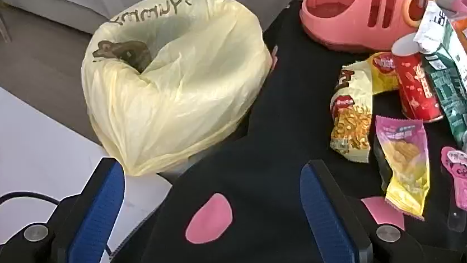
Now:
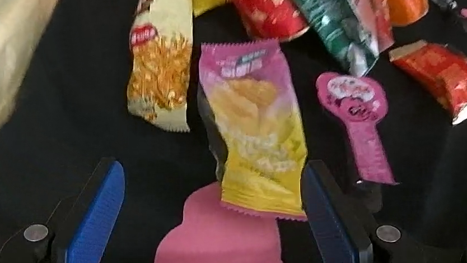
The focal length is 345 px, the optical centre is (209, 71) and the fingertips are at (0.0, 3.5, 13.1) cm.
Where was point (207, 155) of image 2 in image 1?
[377, 177]
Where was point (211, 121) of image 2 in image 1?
[383, 159]
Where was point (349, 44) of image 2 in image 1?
[465, 130]
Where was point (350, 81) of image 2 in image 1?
[461, 154]
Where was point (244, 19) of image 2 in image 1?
[403, 103]
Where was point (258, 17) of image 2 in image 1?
[414, 103]
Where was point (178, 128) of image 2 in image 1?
[360, 160]
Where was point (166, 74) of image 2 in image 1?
[359, 128]
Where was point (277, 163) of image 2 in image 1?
[413, 188]
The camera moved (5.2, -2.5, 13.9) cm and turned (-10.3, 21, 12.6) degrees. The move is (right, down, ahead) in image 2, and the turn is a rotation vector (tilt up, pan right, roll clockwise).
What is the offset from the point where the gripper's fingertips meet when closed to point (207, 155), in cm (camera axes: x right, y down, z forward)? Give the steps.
Same point in image 1: (377, 177)
Lens distortion: too large to triangulate
Depth ≈ 19.6 cm
Right of the camera = (x − centre x) × depth / focal length = (207 − 209) × 19.6 / 345 = -0.1 cm
Down from the camera = (y − centre y) × depth / focal length = (155 − 71) × 19.6 / 345 = 4.8 cm
From the fingertips = (right, down, depth) − fingertips = (-0.1, 4.8, 19.6) − (0.0, 3.5, 13.1) = (-0.1, 1.3, 6.5) cm
Between the fingers? no
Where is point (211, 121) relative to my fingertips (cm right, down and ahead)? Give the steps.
Same point in image 1: (383, 159)
Lens distortion: too large to triangulate
Depth ≈ 18.0 cm
Right of the camera = (x − centre x) × depth / focal length = (211 − 209) × 18.0 / 345 = 0.1 cm
Down from the camera = (y − centre y) × depth / focal length = (121 − 71) × 18.0 / 345 = 2.6 cm
From the fingertips = (right, down, depth) − fingertips = (0.1, 2.6, 18.0) − (0.0, 3.5, 13.1) = (0.1, -0.9, 4.9) cm
Between the fingers? no
